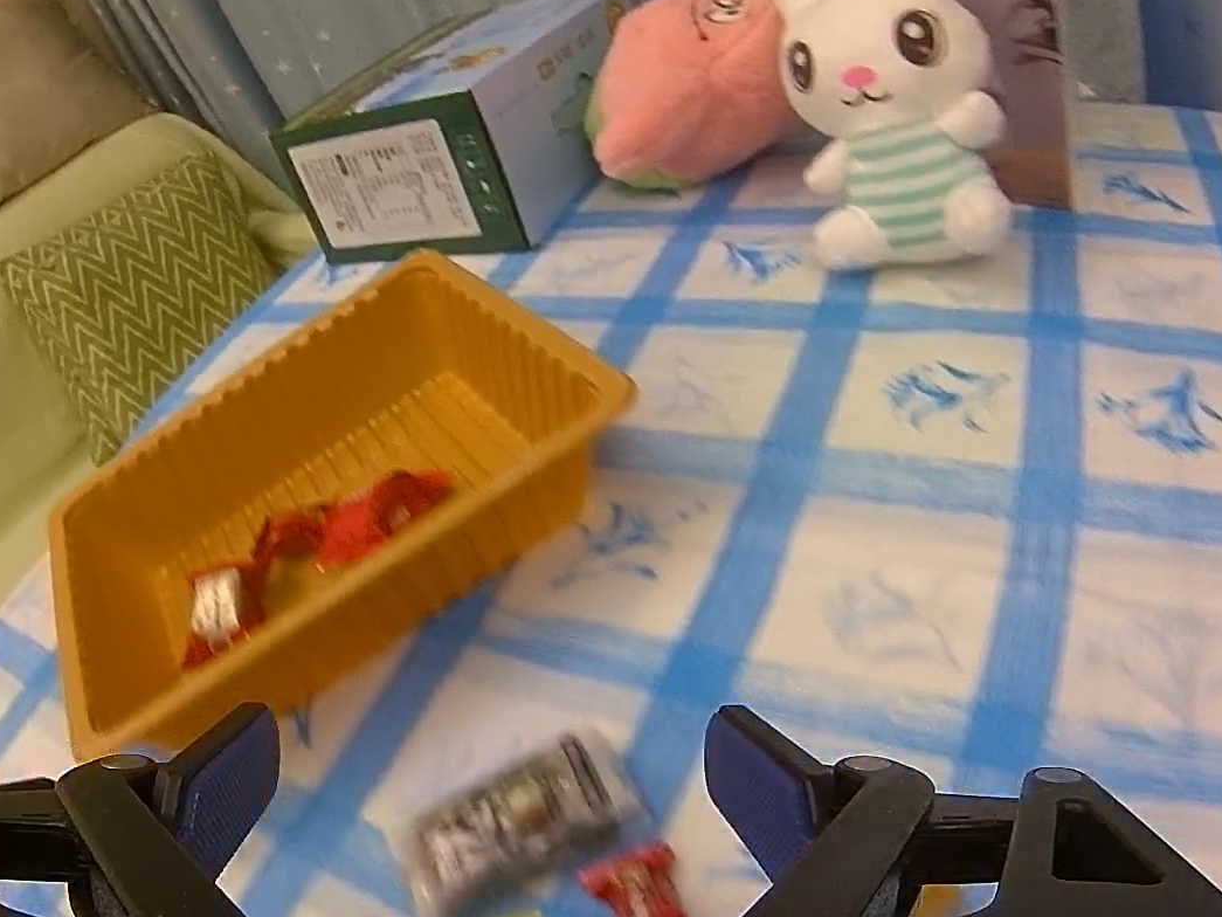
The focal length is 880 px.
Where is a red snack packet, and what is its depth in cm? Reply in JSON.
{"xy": [387, 505], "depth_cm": 41.3}
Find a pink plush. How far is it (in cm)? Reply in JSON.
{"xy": [685, 98], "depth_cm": 50.8}
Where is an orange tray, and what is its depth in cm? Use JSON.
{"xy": [426, 369], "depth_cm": 50.8}
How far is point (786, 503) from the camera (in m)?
0.357
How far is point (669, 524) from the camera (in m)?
0.375
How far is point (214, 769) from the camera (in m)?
0.102
